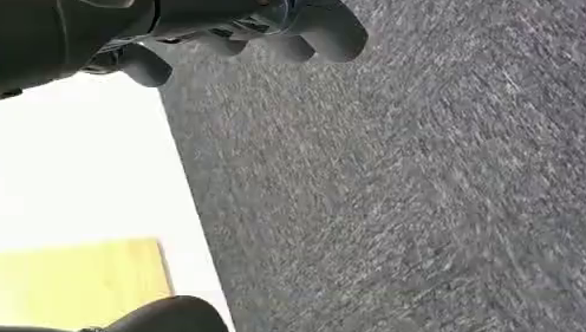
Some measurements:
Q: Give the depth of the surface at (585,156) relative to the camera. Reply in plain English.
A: The surface at (585,156) sits about 42.2cm away.
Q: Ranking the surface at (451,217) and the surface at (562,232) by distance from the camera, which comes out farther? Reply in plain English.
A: That would be the surface at (451,217).
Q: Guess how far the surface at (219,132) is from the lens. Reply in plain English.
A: Somewhere near 88.9cm.
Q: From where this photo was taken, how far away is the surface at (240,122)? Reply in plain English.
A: I'd estimate 82.5cm.
